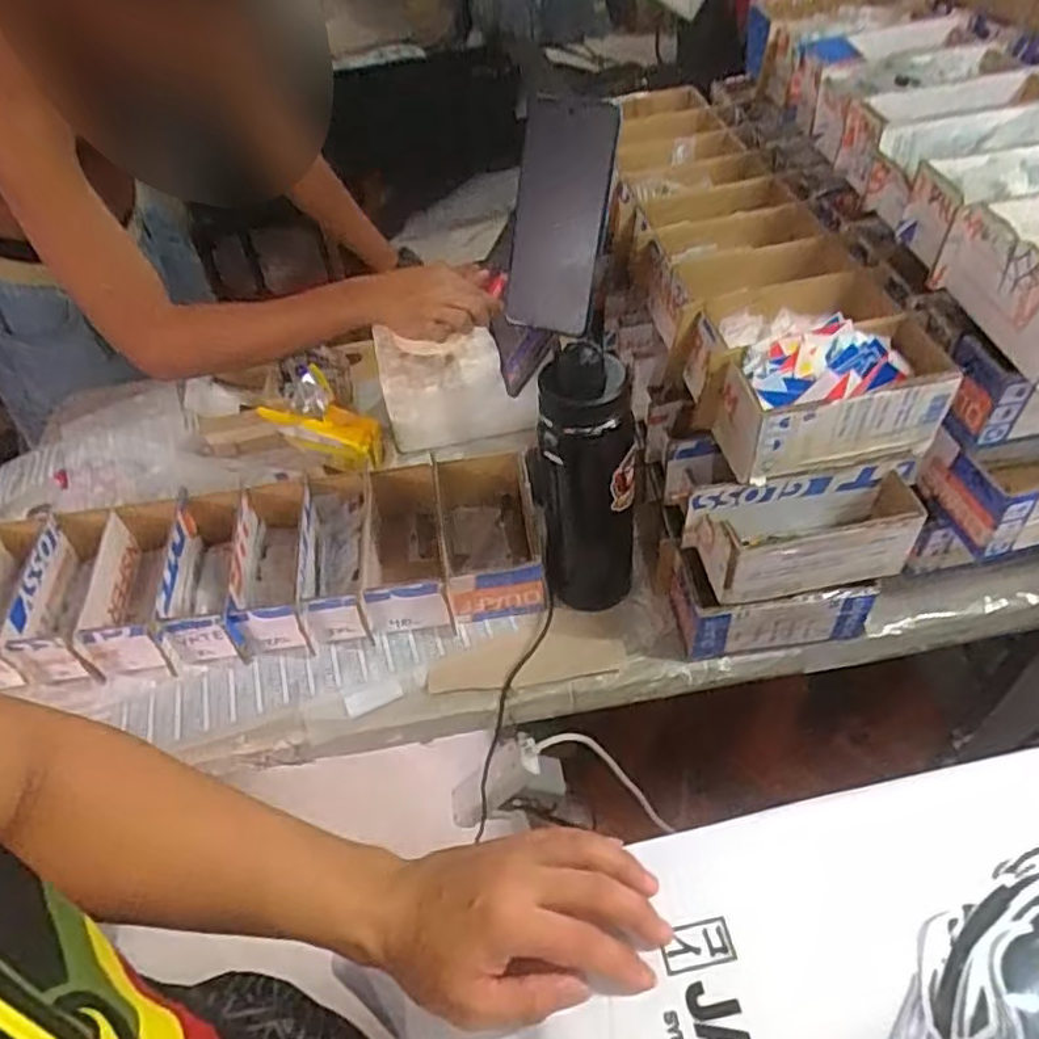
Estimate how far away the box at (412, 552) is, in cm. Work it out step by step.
Opposite edges: (390, 470), (408, 632)
True size ≈ 16.1 cm
Size in pixels = √((408 − 390)² + (632 − 470)²) = 163 px
Focal length ≈ 740 px
Depth = focal length × true size / size in pixels = 740 × 16.1 / 163 = 73.1 cm
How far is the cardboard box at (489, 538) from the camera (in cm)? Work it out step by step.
Opposite edges: (477, 457), (499, 618)
True size ≈ 16.1 cm
Size in pixels = √((499 − 477)² + (618 − 457)²) = 162 px
Depth = focal length × true size / size in pixels = 740 × 16.1 / 162 = 73.5 cm
